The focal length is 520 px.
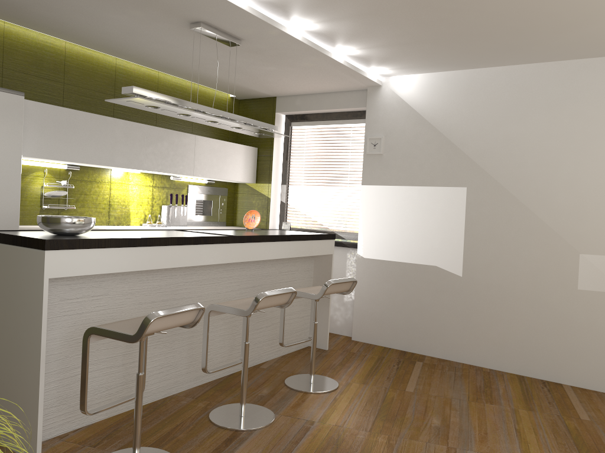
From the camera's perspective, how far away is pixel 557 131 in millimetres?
4486

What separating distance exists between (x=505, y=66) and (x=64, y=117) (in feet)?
12.5

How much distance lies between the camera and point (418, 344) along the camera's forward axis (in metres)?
5.15

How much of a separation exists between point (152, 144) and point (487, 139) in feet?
10.3

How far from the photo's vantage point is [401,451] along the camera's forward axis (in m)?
3.01

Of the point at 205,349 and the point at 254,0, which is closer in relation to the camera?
the point at 205,349

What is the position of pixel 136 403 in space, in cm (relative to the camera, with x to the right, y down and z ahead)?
(-83, 89, 262)

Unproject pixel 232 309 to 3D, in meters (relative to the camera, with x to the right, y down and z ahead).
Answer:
(-0.42, 0.50, 3.15)

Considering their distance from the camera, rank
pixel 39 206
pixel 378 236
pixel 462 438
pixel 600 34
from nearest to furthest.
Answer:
pixel 462 438
pixel 600 34
pixel 39 206
pixel 378 236

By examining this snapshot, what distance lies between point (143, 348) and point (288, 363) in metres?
2.14

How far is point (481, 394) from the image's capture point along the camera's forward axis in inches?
160

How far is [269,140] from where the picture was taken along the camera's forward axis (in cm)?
627

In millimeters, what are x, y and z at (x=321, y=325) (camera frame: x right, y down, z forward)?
(182, 974, 5128)

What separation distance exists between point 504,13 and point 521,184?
5.43ft

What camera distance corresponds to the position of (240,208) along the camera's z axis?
652 centimetres

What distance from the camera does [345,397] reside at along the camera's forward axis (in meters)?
3.84

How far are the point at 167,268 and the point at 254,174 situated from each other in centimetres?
294

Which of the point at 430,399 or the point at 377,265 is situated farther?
the point at 377,265

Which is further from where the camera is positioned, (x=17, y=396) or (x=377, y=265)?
(x=377, y=265)

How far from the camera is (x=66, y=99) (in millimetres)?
4583

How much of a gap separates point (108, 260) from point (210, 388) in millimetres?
1435

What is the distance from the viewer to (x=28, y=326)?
2.68m

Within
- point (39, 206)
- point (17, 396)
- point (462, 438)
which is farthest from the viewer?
point (39, 206)
